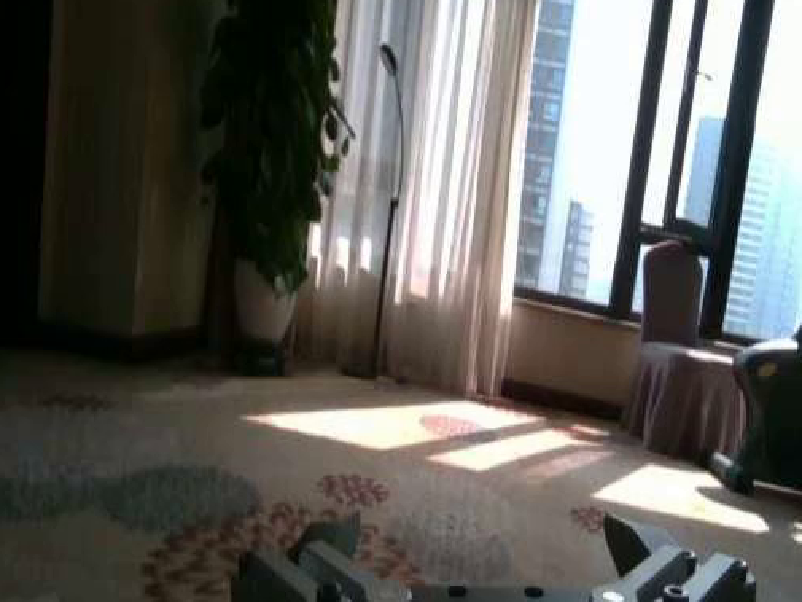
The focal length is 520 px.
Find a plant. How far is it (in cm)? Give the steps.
Position in the image: (271, 75)
Opposite edges: (225, 131), (347, 123)
Apparent span = sqrt((347 - 225)^2 + (131 - 123)^2) = 122 px
True span: about 58.9 cm
Distance = focal length * true span / apparent span = 520 * 58.9 / 122 = 251.0 cm
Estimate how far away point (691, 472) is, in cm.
248.6
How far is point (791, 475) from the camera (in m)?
2.41
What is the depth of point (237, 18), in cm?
241.6
